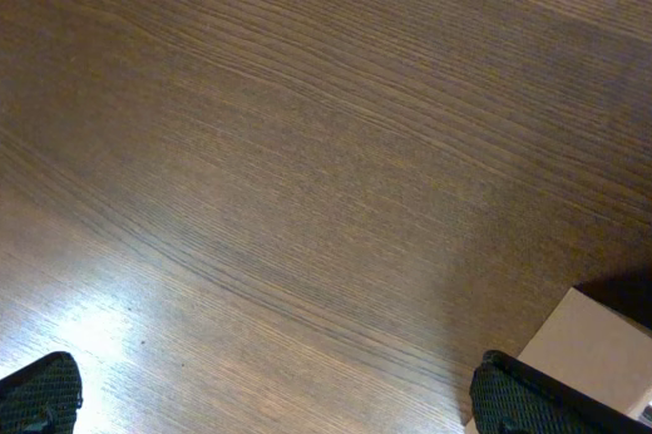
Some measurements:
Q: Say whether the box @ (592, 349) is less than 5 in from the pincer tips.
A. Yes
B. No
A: B. No
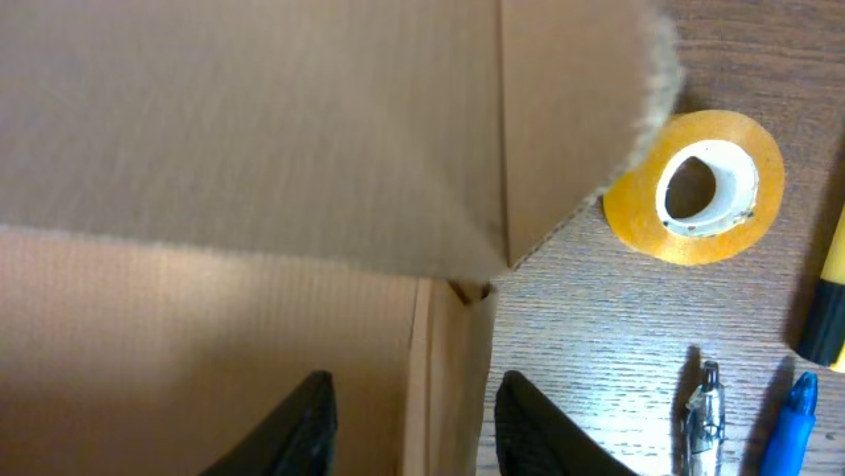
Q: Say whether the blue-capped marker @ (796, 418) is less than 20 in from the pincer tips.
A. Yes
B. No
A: A. Yes
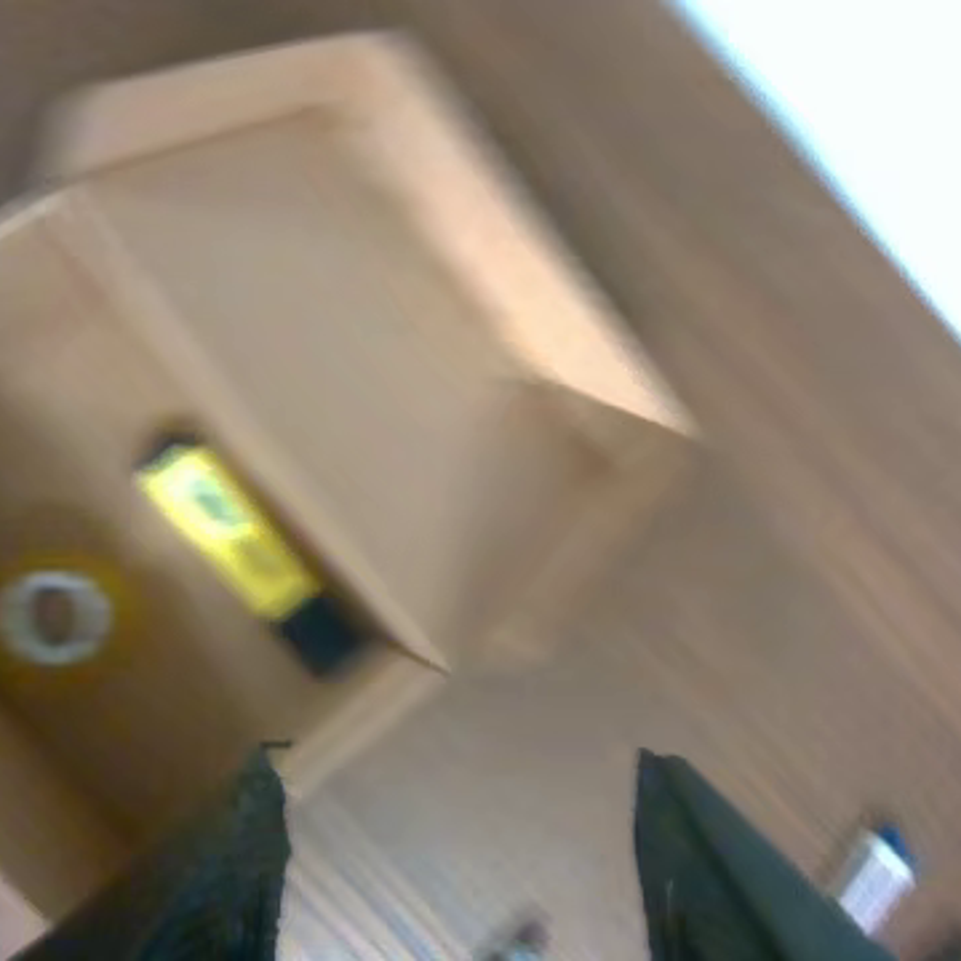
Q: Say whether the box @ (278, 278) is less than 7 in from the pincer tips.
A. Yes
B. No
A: B. No
